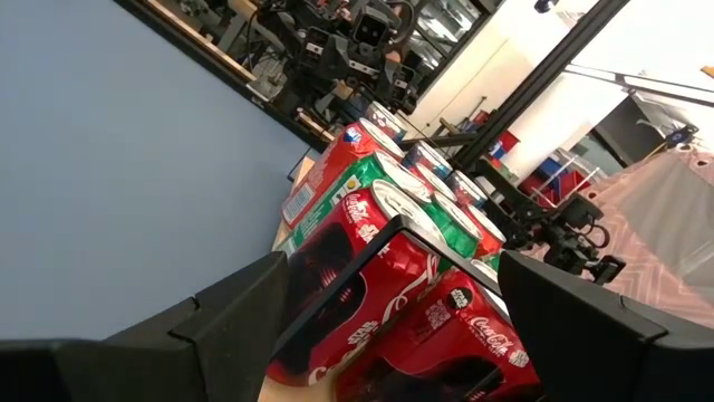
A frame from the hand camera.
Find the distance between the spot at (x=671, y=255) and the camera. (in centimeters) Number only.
187.0
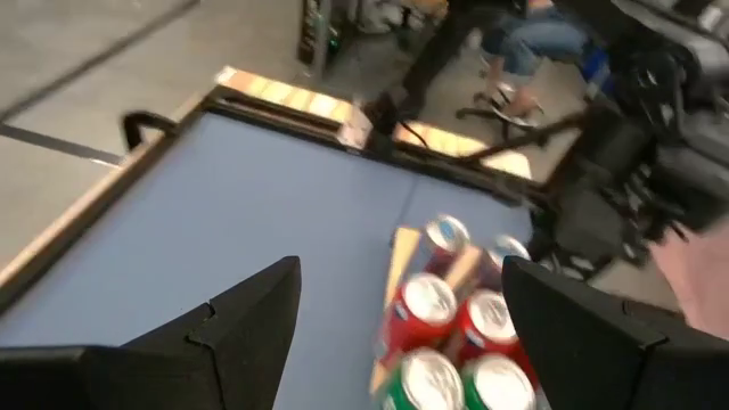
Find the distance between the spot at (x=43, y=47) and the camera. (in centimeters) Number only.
203.7
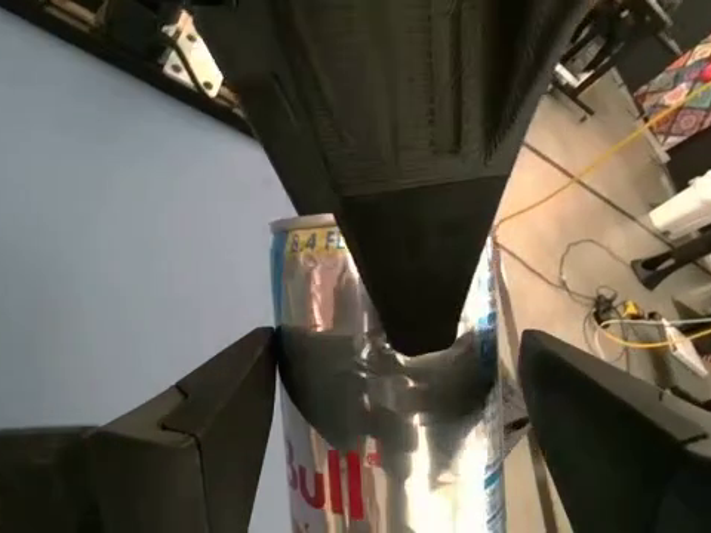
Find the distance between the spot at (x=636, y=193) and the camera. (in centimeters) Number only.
404.5
